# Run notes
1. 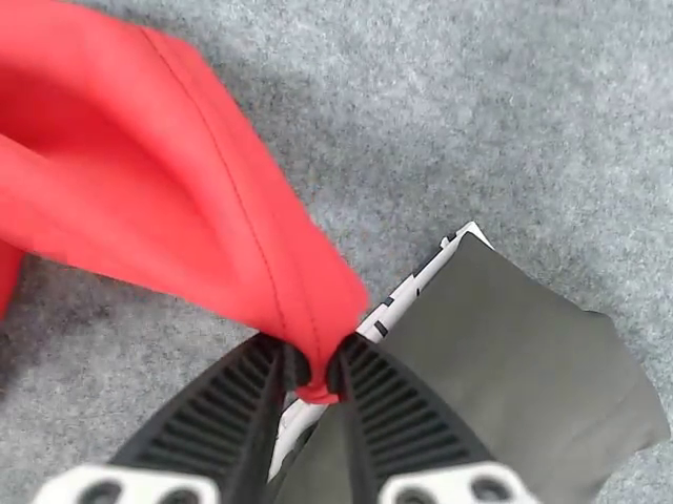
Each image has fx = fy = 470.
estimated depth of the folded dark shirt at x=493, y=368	20.3 centimetres
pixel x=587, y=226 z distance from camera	26.0 centimetres
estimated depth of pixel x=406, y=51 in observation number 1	22.1 centimetres
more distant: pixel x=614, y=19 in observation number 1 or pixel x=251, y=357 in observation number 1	pixel x=614, y=19 in observation number 1
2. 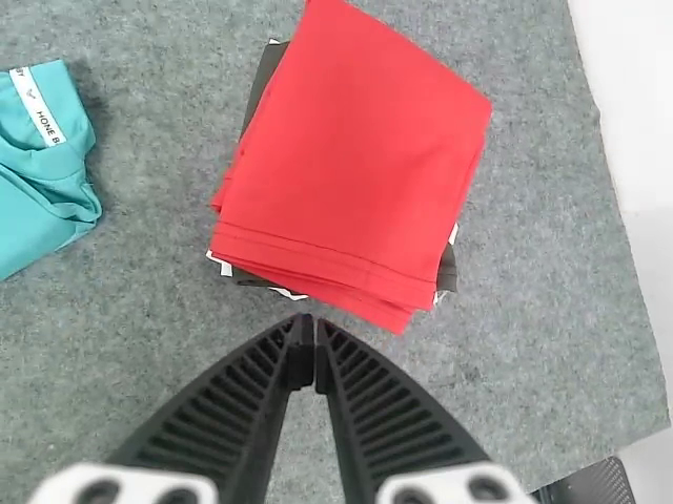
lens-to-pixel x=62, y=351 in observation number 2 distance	27.6 centimetres
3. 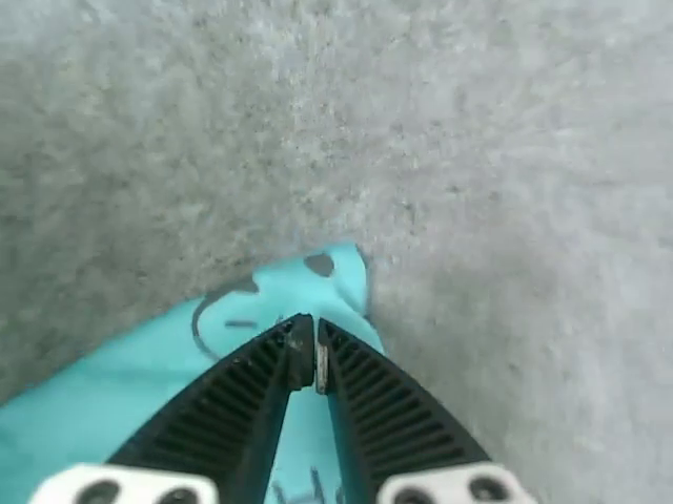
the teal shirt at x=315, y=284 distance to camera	14.5 centimetres
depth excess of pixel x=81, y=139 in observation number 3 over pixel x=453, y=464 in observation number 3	5.7 centimetres
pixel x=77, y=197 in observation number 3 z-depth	14.1 centimetres
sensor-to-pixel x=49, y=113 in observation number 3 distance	13.5 centimetres
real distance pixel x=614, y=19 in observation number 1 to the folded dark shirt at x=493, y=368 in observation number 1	19.0 centimetres
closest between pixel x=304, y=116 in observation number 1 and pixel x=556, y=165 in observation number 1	pixel x=304, y=116 in observation number 1
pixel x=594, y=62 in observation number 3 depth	17.6 centimetres
